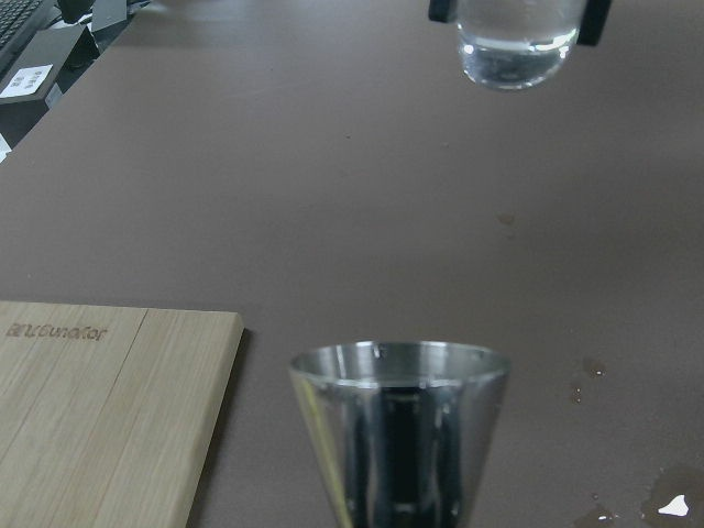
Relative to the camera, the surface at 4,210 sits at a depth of 45.4cm.
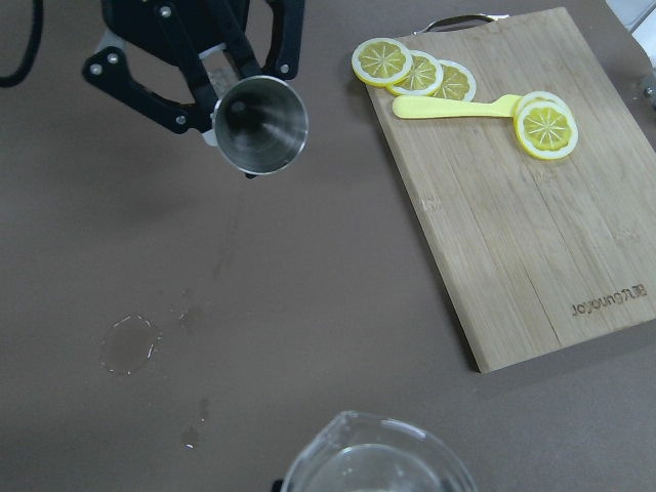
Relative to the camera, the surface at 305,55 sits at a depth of 48.4cm.
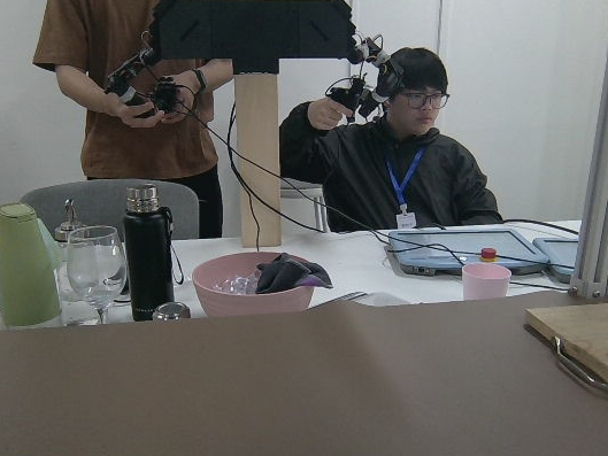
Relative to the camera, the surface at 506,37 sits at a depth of 265.5cm.
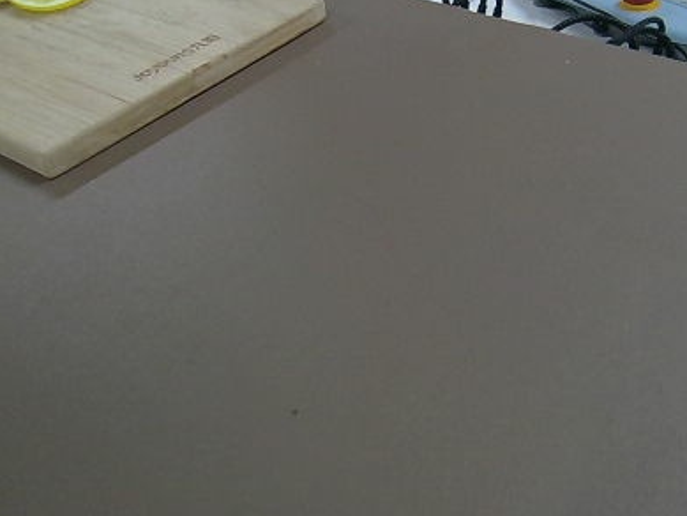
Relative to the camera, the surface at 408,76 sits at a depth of 51.3cm.
